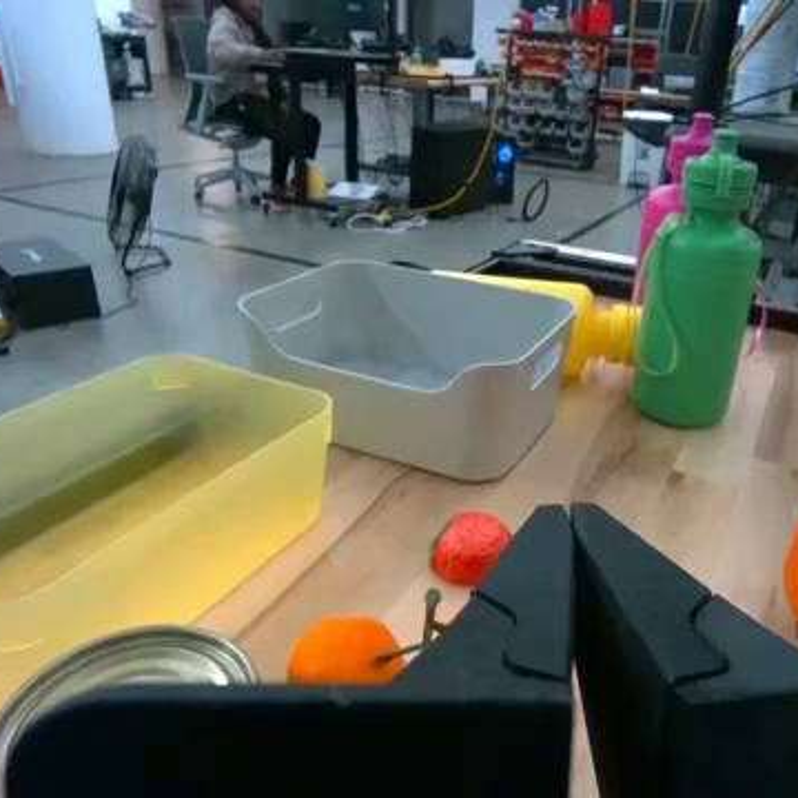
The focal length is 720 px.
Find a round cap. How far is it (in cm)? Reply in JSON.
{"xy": [717, 185], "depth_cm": 44.4}
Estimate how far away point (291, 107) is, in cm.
416.2
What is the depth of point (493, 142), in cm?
486.7
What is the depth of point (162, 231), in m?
4.126
